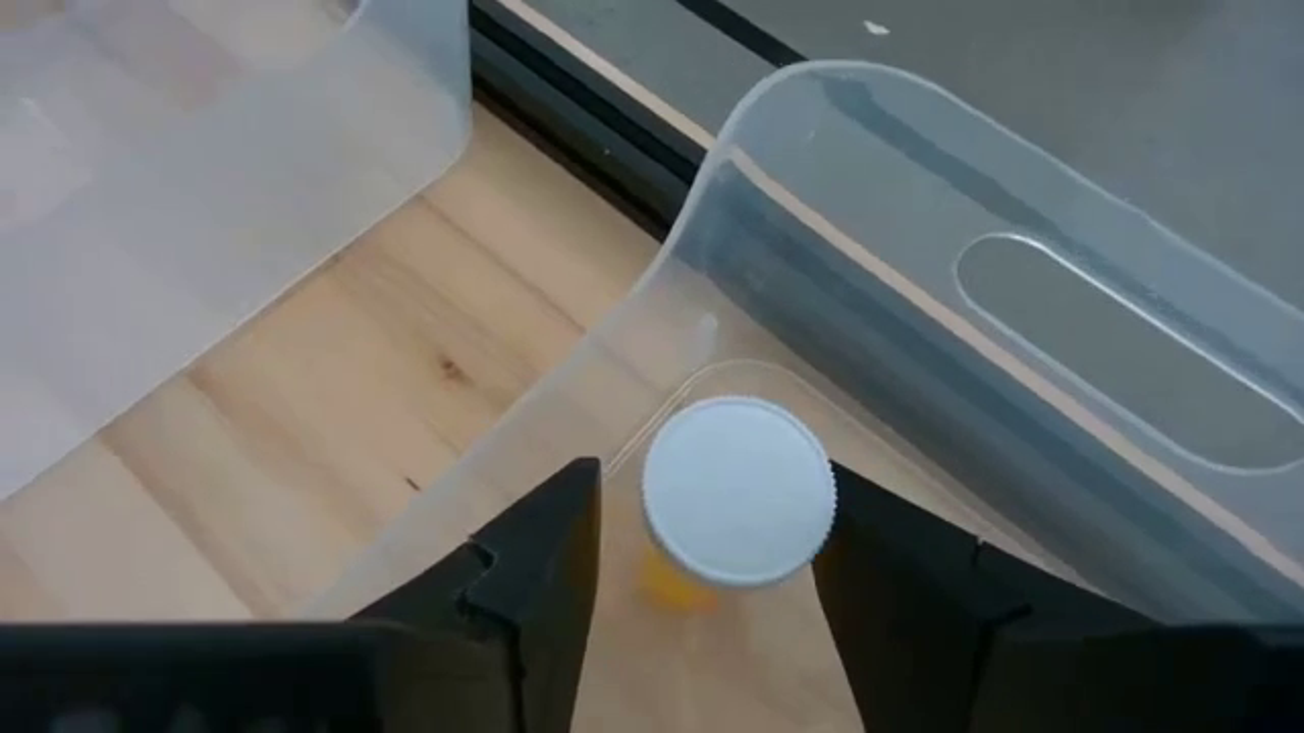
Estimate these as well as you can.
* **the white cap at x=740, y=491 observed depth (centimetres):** 7.7
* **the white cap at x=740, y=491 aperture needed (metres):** 0.023
